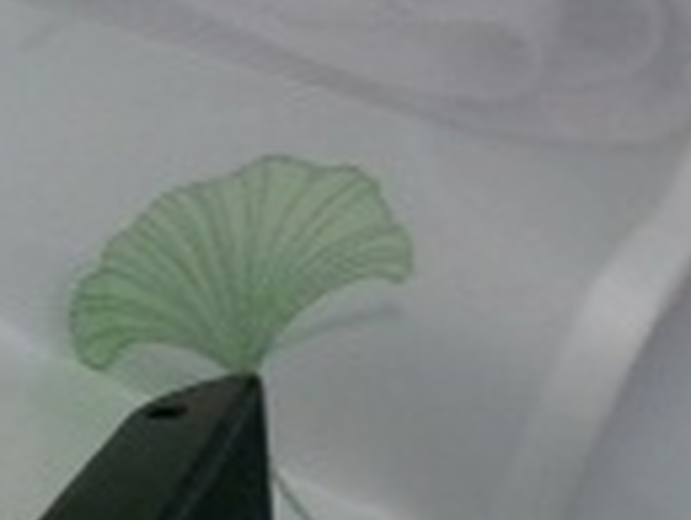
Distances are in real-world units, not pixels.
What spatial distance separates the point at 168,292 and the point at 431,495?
0.050 metres

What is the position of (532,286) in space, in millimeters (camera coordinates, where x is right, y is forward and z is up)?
(26, 162, -4)

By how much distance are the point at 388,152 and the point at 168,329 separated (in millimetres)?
42

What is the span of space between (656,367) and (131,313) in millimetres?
88

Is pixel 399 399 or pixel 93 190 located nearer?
pixel 399 399

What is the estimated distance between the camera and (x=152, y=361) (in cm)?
18.2

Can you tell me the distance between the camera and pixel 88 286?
0.188m

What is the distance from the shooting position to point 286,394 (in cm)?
17.4

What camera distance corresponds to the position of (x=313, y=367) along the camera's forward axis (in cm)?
17.2

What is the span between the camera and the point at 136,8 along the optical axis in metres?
0.223

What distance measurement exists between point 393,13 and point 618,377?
92 millimetres

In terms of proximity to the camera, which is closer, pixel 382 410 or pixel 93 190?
pixel 382 410

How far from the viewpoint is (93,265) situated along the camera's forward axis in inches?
7.43

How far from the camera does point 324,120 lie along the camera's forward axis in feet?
0.618

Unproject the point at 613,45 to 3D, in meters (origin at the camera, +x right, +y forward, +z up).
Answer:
(0.051, 0.218, 0.040)

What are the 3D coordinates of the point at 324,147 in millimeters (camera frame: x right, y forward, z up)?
(-3, 182, 17)

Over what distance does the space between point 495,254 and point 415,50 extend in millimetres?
67

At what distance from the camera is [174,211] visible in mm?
185

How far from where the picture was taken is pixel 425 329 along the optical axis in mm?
167

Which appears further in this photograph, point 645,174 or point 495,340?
point 645,174

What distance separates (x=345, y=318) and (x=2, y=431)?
54 millimetres
